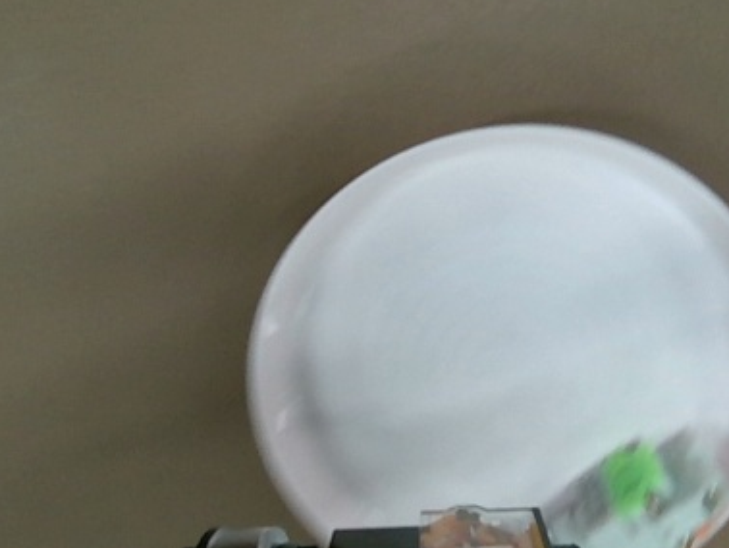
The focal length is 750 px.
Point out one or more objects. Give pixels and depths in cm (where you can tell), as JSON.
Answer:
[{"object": "pink plate", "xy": [483, 300], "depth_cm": 26.2}, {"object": "small green-and-clear component", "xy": [647, 493]}]

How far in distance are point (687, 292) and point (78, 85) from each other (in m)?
0.219

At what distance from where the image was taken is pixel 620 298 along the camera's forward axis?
0.836 feet

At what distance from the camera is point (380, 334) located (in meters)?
0.270

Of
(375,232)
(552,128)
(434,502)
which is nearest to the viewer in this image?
(552,128)

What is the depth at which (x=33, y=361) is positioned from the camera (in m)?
0.298

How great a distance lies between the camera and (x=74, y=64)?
0.848 feet

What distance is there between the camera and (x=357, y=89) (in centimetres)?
24.9

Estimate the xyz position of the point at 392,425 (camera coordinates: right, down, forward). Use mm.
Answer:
(11, 57, 280)

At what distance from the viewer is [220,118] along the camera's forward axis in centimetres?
25.8

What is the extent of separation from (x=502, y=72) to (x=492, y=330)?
3.50 inches

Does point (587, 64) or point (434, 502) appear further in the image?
point (434, 502)

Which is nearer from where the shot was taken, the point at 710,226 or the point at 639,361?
the point at 710,226

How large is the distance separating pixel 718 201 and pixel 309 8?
0.475ft

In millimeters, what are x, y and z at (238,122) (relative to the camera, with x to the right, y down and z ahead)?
(-42, -51, 257)

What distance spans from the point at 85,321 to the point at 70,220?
0.039 metres

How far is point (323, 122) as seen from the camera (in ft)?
0.831

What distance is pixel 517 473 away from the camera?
11.05 inches
